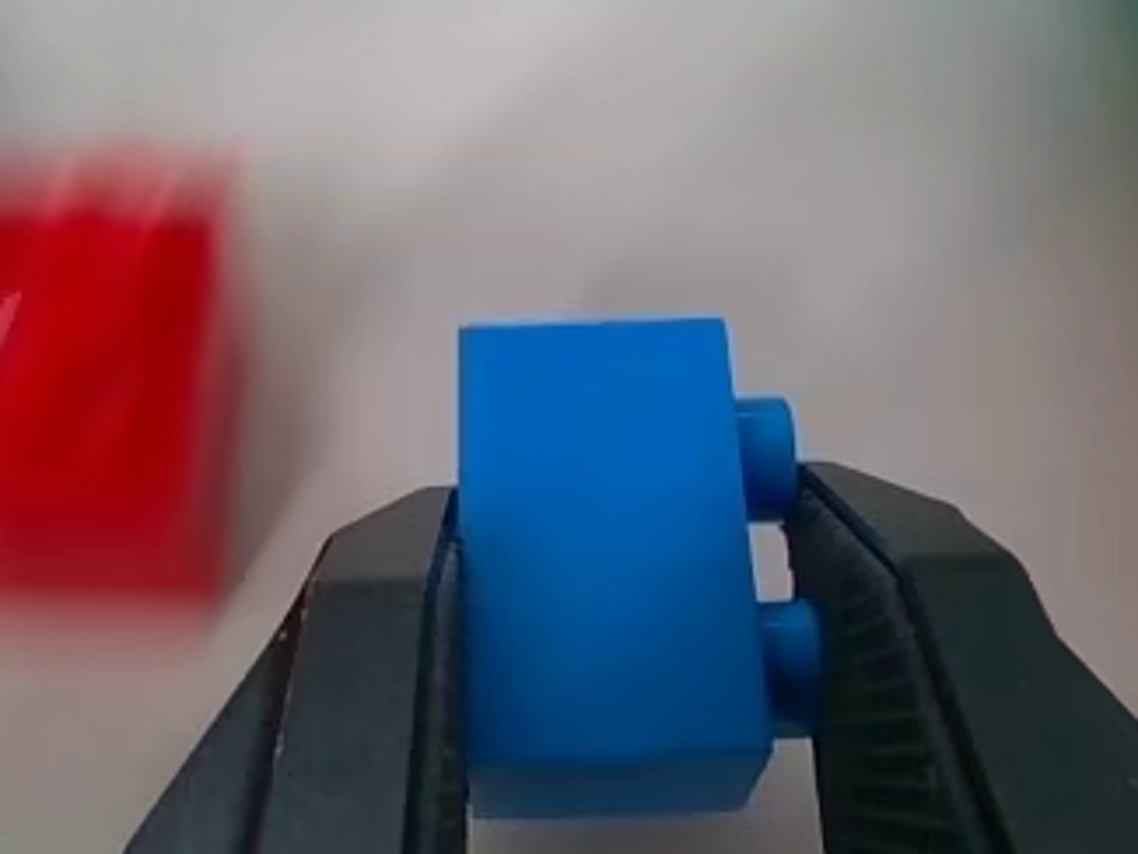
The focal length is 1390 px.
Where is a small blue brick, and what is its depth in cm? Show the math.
Pixel: (614, 572)
Edge pixels: (630, 321), (646, 818)
Size in pixels = √((646 - 630)² + (818 - 321)²) = 497 px
Real size ≈ 3.5 cm
Distance = focal length · real size / size in pixels = 1390 · 3.5 / 497 = 9.8 cm
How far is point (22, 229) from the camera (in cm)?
11.0
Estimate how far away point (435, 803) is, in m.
0.066
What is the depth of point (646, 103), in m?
0.146
